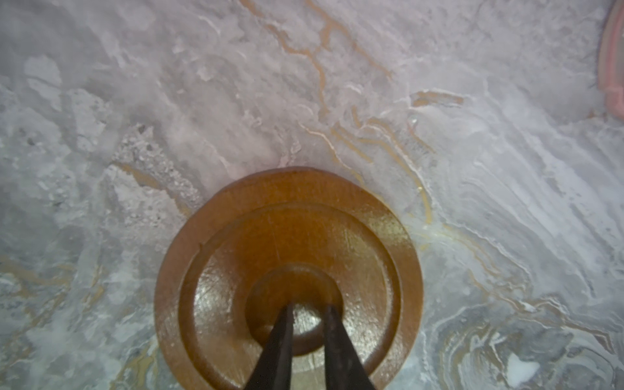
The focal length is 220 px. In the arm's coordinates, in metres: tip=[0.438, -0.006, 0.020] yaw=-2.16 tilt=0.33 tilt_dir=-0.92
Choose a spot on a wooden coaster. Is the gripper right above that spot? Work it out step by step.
Wooden coaster: pixel (287, 236)
Spot straight below the gripper: (309, 315)
Error right in the picture ~ -0.009 m
Error up in the picture ~ 0.035 m
Picture right, in the arm's axes = (cos(yaw), sin(yaw)) = (cos(-2.16), sin(-2.16)) = (-0.556, -0.831)
Picture up, in the arm's axes = (-sin(yaw), cos(yaw)) = (0.831, -0.556)
Move = error right * picture right + error up * picture up = -0.009 * (-0.556, -0.831) + 0.035 * (0.831, -0.556) = (0.034, -0.012) m
New position = tip + move = (0.438, -0.006) + (0.034, -0.012) = (0.472, -0.018) m
Length of the move = sqrt(0.034**2 + (-0.012)**2) = 0.036 m
Lined up (within 0.02 m)? 0.036 >= 0.02, so no
